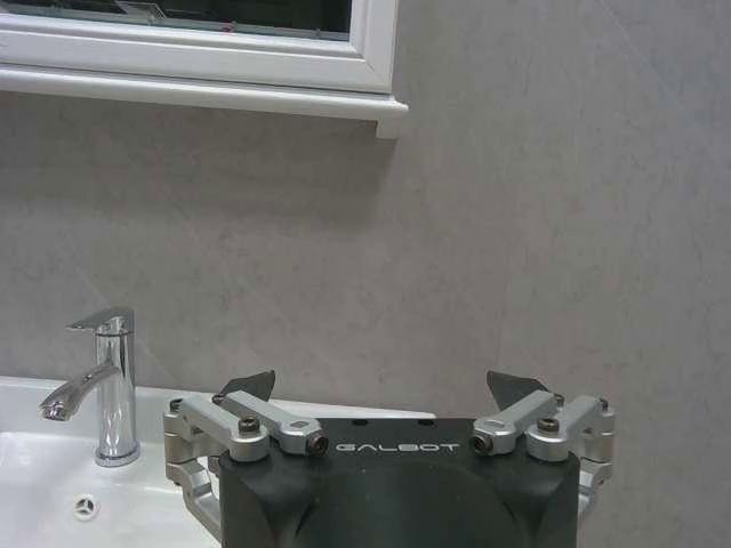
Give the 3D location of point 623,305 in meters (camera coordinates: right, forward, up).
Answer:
(0.361, 0.609, -0.039)

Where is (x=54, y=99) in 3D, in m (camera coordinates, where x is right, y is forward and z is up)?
(-0.404, 0.583, 0.235)

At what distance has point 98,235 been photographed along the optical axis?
601mm

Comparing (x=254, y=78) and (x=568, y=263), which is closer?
(x=254, y=78)

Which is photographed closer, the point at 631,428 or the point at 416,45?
the point at 416,45

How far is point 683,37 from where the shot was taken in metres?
0.573

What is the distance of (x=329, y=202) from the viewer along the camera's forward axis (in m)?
0.596

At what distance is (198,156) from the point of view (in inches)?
23.25

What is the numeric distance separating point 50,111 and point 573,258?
28.59 inches

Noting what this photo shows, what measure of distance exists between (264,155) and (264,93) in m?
0.127

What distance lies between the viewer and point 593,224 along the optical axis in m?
0.598

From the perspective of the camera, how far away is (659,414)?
62.3 cm

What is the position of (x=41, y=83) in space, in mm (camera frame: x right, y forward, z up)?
(-341, 473, 207)

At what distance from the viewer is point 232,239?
0.601 m

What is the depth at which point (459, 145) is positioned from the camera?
58.8 centimetres

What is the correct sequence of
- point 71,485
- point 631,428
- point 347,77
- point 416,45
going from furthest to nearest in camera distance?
1. point 631,428
2. point 416,45
3. point 71,485
4. point 347,77

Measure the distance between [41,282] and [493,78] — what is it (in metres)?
0.668

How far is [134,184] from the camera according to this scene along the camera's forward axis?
59.4 cm

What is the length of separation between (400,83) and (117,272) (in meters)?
0.457

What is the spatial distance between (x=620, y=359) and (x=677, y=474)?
7.52 inches

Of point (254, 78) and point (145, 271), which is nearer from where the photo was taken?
point (254, 78)

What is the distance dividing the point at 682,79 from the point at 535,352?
1.334 feet

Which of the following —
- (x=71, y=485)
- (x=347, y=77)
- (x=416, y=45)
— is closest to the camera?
(x=347, y=77)
